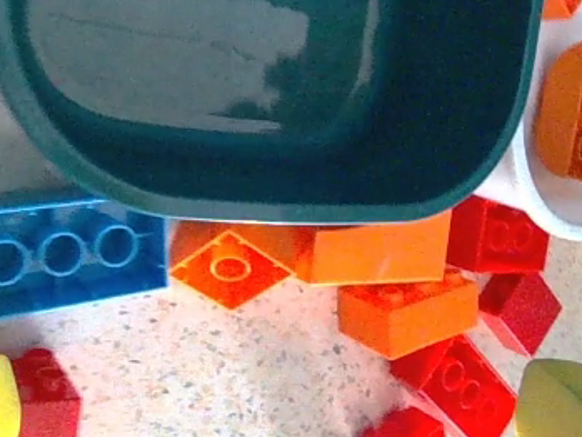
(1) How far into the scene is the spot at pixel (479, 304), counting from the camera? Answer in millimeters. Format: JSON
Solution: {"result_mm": 318}
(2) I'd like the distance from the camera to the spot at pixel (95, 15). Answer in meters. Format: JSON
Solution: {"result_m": 0.191}
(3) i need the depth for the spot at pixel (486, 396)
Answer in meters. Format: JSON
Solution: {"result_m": 0.302}
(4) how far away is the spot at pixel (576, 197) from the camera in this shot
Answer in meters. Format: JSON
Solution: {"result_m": 0.305}
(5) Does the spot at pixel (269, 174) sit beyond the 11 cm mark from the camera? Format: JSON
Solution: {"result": true}
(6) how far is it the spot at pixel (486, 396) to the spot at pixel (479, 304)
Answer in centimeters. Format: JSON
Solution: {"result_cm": 4.1}
